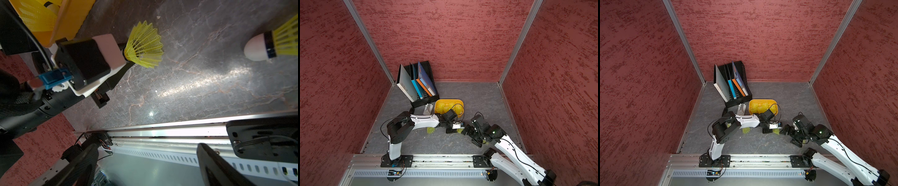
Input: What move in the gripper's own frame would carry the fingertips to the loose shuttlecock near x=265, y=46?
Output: 119 mm to the right / 78 mm up / 51 mm forward.
